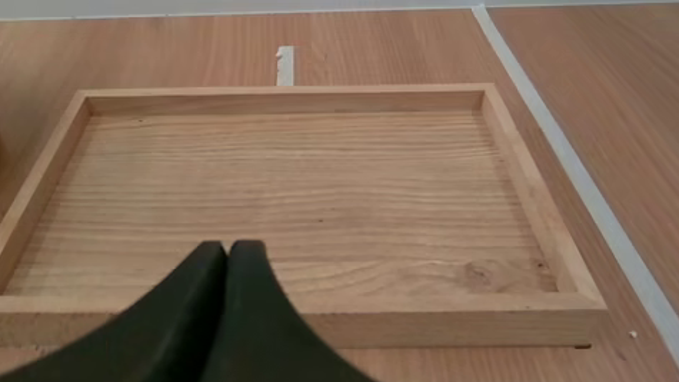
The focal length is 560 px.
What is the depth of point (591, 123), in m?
0.34
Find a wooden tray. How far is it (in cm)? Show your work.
Position in the image: (400, 209)
Endpoints: (3, 221), (558, 214)
Size in the image = sqrt((558 - 3)^2 + (221 - 214)^2) = 555 px
Actual size: about 26.0 cm
Distance from the camera = focal length * actual size / size in the image = 560 * 26.0 / 555 = 26.2 cm
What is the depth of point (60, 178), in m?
0.31
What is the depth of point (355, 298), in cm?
23.9
